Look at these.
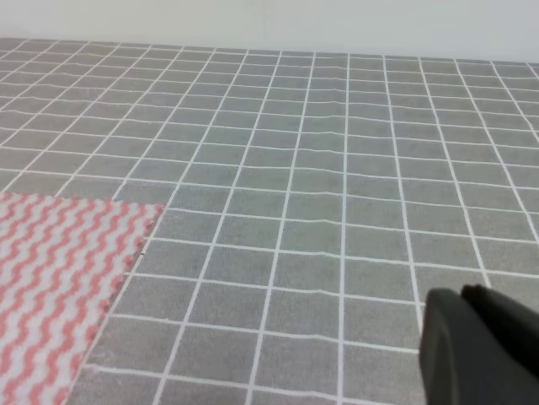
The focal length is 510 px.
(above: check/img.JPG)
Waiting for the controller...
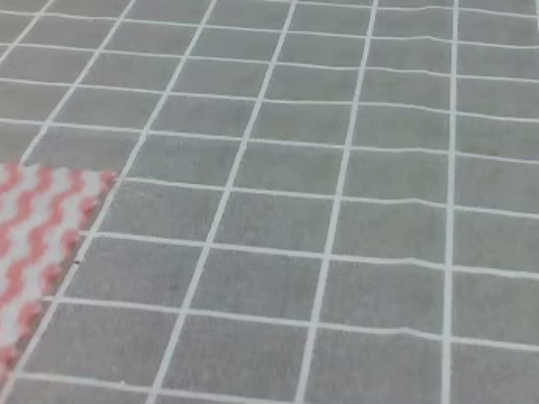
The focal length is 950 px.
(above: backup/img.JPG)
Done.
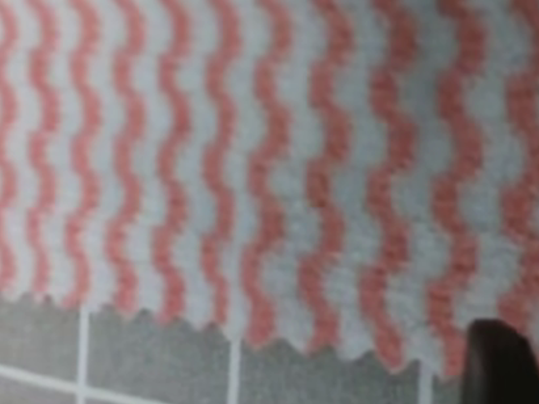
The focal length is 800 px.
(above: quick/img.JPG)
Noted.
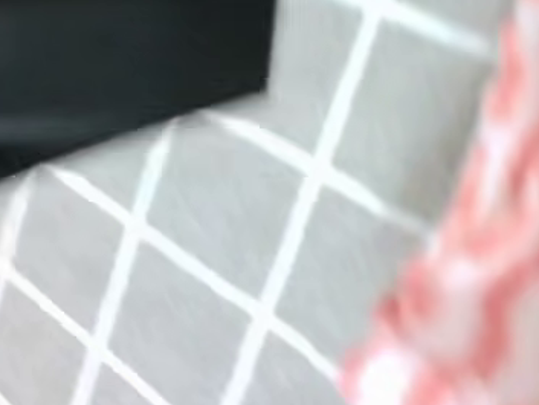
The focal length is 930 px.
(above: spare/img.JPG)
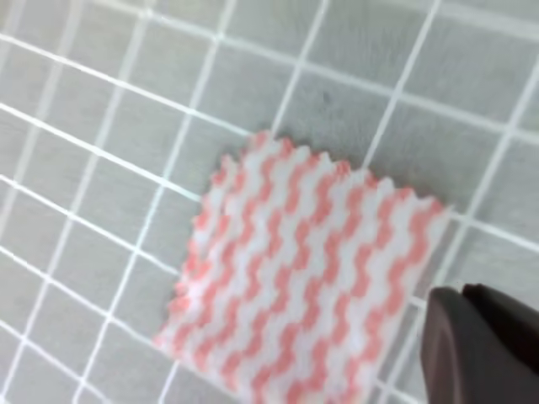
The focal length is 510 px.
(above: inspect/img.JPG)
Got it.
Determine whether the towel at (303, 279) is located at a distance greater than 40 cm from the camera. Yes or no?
no
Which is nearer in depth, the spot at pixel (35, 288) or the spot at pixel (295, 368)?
the spot at pixel (295, 368)
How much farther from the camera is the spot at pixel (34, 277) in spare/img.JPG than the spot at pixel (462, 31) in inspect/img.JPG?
6.2 cm
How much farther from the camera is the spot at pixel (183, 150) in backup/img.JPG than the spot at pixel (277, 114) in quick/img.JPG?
24.5 cm
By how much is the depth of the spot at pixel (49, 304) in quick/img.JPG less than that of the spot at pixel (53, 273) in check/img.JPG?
12.2 cm
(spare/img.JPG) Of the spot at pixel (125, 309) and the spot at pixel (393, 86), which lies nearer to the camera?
the spot at pixel (393, 86)
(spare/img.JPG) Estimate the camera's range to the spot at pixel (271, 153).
21.2 cm
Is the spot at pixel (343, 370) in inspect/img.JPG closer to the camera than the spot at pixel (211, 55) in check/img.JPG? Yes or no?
yes
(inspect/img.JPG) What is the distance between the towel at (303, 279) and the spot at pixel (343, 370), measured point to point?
4.3 cm
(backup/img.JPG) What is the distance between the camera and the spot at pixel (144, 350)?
32.4 cm
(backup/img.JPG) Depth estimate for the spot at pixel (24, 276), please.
35.7 cm
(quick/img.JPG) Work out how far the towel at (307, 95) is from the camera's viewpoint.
17.9 cm
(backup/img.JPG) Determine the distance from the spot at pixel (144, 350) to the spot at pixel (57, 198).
10.1 cm
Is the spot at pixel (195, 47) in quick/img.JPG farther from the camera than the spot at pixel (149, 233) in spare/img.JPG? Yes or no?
no
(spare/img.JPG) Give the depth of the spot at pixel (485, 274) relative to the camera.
17.7 cm
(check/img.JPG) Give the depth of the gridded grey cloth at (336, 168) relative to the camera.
45.9 cm
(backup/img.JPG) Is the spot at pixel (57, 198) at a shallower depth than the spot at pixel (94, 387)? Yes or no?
no
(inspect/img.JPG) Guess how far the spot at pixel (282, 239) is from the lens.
23.9 cm
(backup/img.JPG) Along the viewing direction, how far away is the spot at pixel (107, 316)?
33.9 cm
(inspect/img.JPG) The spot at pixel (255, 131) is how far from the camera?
24.9 cm
